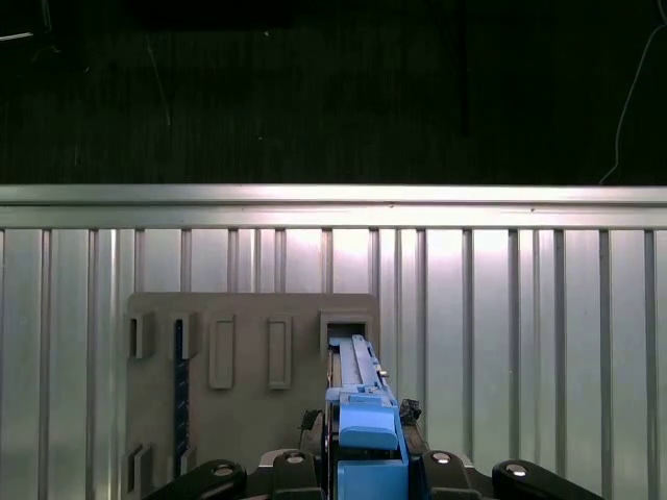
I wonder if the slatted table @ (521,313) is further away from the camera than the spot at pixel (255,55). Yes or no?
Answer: no
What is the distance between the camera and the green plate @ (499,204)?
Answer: not found
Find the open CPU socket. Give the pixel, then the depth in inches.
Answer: no open CPU socket in this image
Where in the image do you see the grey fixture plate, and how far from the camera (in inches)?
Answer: (249,427), 13.2 inches
